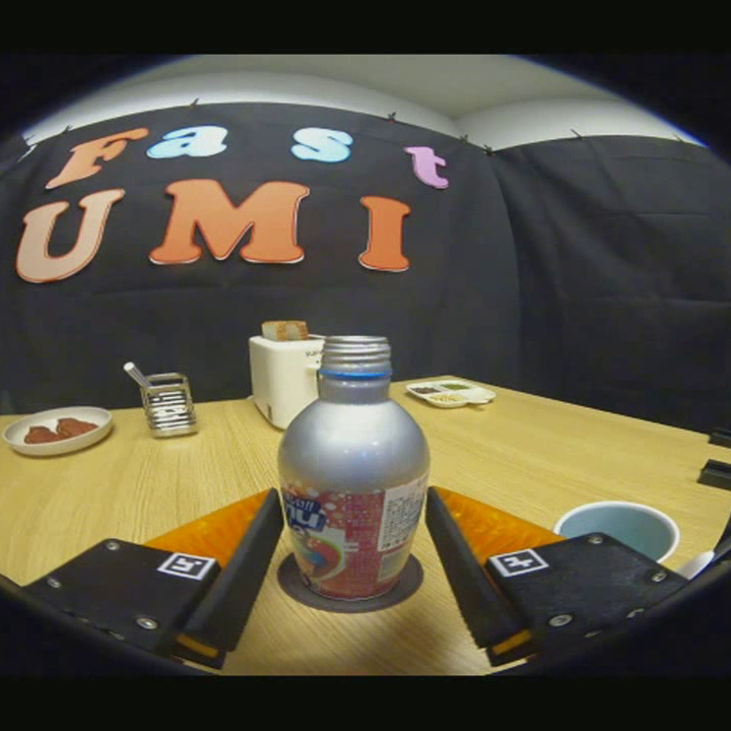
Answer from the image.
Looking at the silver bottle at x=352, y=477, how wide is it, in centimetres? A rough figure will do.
6 centimetres
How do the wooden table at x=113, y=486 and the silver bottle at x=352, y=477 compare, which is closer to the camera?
the silver bottle
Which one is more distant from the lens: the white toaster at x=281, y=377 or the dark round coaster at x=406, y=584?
the white toaster
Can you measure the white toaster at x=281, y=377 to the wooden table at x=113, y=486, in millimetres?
279 millimetres
